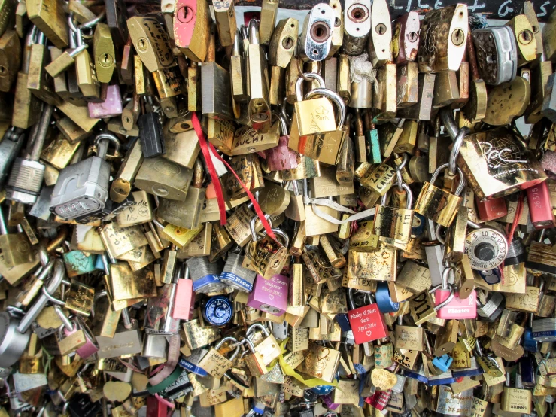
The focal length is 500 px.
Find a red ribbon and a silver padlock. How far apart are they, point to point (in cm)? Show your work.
Red ribbon: pixel (217, 181), depth ≈ 49.7 cm
Silver padlock: pixel (29, 167), depth ≈ 48.9 cm
Offset in the image plane ≈ 18.3 cm
Depth offset = 49.7 - 48.9 = 0.8 cm
Straight-line distance = sqrt(offset in the image plane^2 + depth offset^2) = sqrt(18.3^2 + 0.8^2) = 18.3 cm
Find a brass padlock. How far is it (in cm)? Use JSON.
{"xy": [267, 252], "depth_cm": 53.4}
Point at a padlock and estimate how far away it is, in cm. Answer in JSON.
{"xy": [257, 82], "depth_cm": 43.3}
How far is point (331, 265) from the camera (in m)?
0.565
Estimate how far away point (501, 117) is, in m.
0.484
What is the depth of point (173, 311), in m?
0.567
